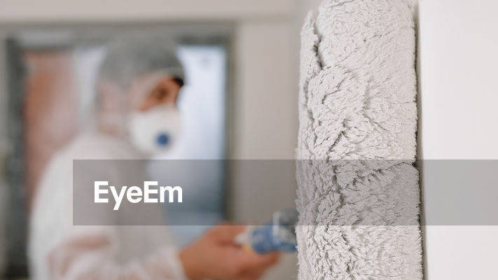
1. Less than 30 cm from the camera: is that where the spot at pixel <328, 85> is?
No
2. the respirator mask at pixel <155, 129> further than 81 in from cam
No
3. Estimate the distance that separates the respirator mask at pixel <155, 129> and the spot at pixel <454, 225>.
62.4 cm
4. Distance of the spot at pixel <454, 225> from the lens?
57.0 cm
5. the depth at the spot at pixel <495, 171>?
52.6 cm
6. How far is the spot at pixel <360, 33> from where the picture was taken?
60.1 cm
